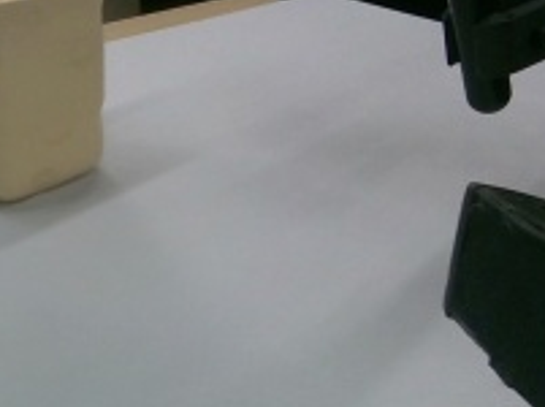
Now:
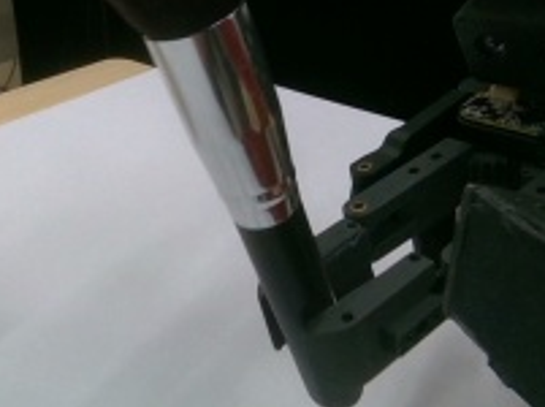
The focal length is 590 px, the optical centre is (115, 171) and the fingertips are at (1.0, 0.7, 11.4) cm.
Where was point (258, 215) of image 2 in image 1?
out of view
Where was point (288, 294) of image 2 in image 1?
[466, 7]
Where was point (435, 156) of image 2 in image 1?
out of view
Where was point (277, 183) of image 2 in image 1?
out of view
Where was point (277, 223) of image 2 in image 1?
out of view
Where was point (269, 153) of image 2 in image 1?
out of view
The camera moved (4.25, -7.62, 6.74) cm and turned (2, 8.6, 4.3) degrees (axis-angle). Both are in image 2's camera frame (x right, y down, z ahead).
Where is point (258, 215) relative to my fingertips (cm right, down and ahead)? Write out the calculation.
In image 1: out of view, so can't triangulate
Estimated depth ≈ 13.2 cm
Right of the camera = (x - centre x) × depth / focal length = (258 - 115) × 13.2 / 590 = 3.2 cm
Down from the camera = (y - centre y) × depth / focal length = (215 - 171) × 13.2 / 590 = 1.0 cm
Offset = (right, down, depth) - fingertips = (3.2, 1.0, 13.2) - (1.0, 0.7, 11.4) = (2.2, 0.3, 1.8) cm
If I closed now, would that point be between the fingertips? no
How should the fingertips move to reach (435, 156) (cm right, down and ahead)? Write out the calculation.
In image 1: out of view, so can't triangulate
Estimated depth ≈ 19.2 cm
Right of the camera = (x - centre x) × depth / focal length = (435 - 115) × 19.2 / 590 = 10.4 cm
Down from the camera = (y - centre y) × depth / focal length = (156 - 171) × 19.2 / 590 = -0.5 cm
Offset = (right, down, depth) - fingertips = (10.4, -0.5, 19.2) - (1.0, 0.7, 11.4) = (9.4, -1.2, 7.8) cm
If I closed now, would that point be between the fingertips? no
